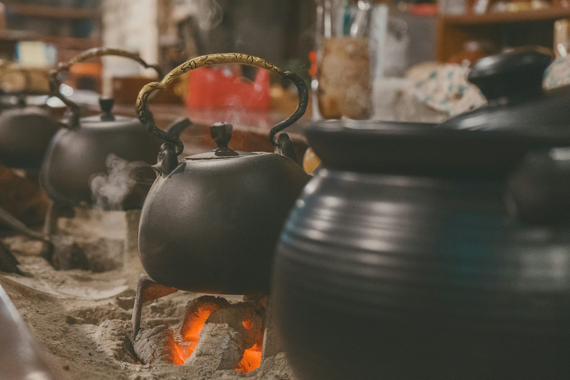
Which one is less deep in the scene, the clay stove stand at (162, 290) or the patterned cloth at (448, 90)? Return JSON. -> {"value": "clay stove stand"}
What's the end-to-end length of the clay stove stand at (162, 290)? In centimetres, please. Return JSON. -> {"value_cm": 16.1}
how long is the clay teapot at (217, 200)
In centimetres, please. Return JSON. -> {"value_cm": 23.6}
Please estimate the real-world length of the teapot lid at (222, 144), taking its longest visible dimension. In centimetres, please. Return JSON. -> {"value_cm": 7.8}
